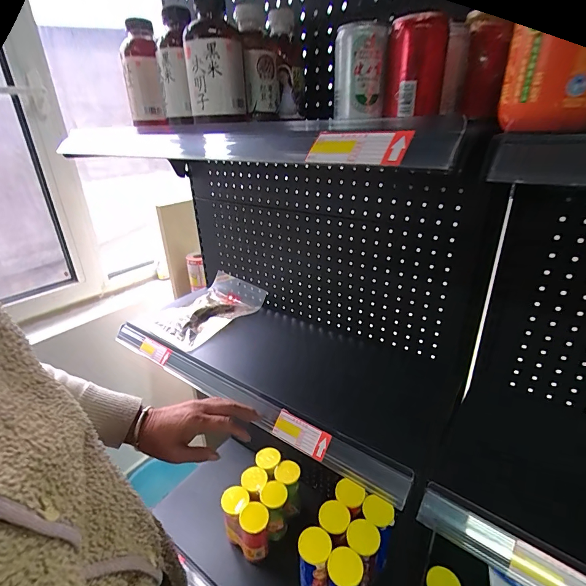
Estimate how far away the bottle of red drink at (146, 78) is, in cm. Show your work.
Opposite edges: (133, 17), (149, 125)
Physical span ≈ 16.1 cm
Span in the image = √((149 − 133)² + (125 − 17)²) = 109 px
Focal length ≈ 350 px
Depth = focal length × physical span / span in the image = 350 × 16.1 / 109 = 51.7 cm
